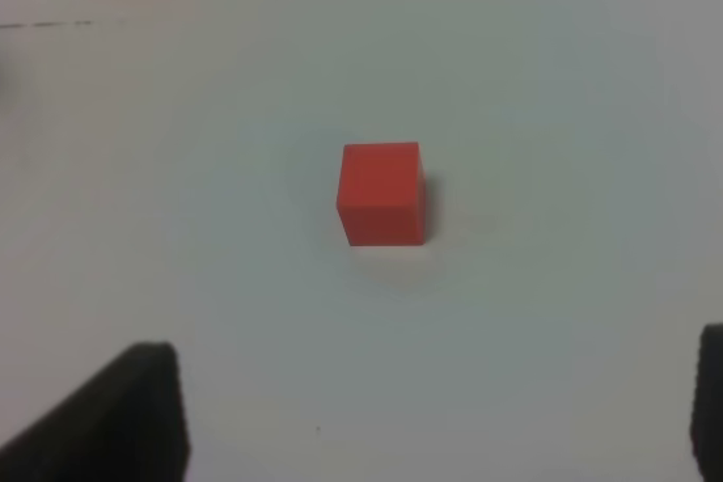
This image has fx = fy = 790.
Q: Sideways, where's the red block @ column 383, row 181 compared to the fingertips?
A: The lateral shift required before the jaws line up with the red block @ column 383, row 181 is 1.3 cm to the left.
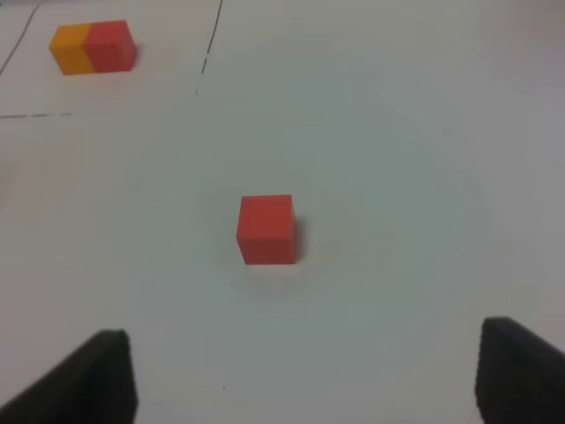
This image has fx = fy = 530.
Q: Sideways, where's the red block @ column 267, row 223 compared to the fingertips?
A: The lateral shift required before the jaws line up with the red block @ column 267, row 223 is 1.3 cm to the left.
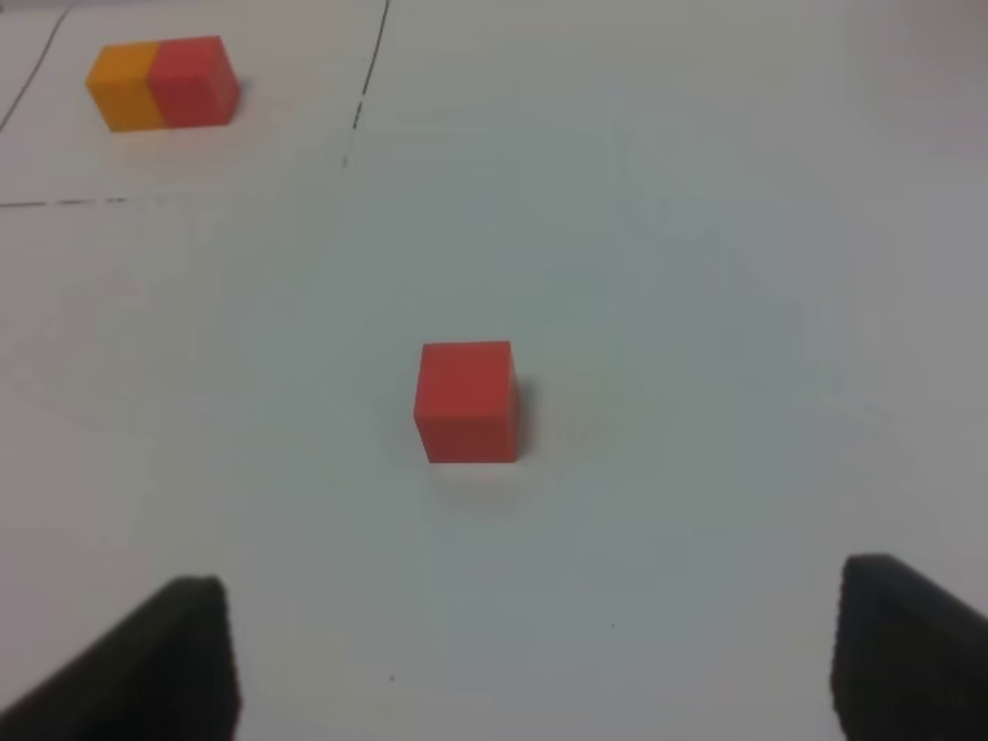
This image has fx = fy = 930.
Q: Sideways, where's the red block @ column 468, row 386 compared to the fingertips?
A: The lateral shift required before the jaws line up with the red block @ column 468, row 386 is 1.3 cm to the left.
